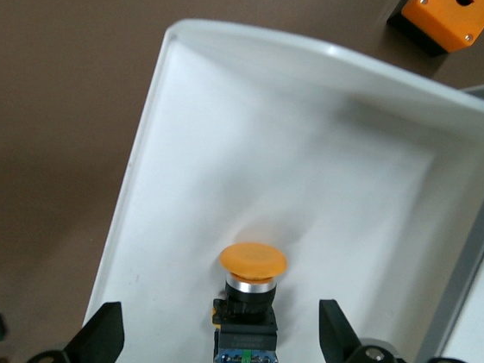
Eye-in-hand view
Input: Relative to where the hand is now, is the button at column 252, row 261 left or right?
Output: Right
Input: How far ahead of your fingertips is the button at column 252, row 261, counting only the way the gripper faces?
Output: 1.7 centimetres
